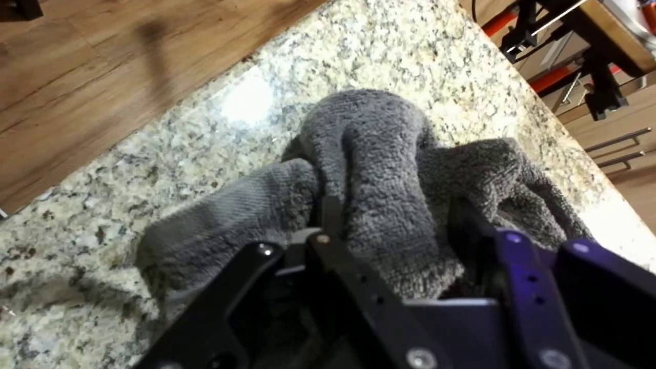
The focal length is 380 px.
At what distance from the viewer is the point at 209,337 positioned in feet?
0.28

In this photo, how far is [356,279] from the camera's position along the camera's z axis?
0.10m

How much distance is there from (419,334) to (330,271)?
0.03m

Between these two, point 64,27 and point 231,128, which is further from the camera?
point 64,27

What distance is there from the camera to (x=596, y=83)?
544 millimetres

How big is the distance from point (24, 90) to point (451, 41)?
1079 mm

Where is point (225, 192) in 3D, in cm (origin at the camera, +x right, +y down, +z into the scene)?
(-5.4, 0.4, 19.3)

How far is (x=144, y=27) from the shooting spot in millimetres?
1132

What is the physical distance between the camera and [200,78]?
1.17 metres

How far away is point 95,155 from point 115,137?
0.224 feet

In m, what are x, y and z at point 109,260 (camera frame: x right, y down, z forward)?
(-0.120, 0.041, 0.204)

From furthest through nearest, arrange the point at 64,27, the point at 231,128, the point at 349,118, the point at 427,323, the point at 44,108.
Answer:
1. the point at 64,27
2. the point at 44,108
3. the point at 231,128
4. the point at 349,118
5. the point at 427,323

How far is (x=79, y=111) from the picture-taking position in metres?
1.00

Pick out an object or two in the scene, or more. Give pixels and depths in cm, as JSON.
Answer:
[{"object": "grey cloth", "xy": [374, 128], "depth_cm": 19.4}, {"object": "speckled stone counter", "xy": [216, 148], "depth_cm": 24.6}, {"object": "floor", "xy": [102, 67], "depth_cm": 105.4}]

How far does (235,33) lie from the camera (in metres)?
1.26

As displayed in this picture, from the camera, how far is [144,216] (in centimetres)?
21.8

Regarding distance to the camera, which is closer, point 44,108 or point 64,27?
point 44,108

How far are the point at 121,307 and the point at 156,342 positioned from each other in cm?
14.4
